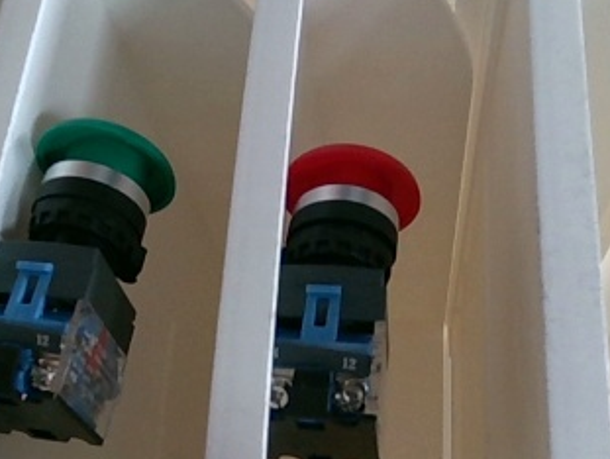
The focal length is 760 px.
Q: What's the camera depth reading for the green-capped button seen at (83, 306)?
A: The green-capped button seen at (83, 306) sits 0.168 metres from the camera.
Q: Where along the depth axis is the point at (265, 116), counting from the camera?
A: The range from the camera to the point at (265, 116) is 0.185 metres.
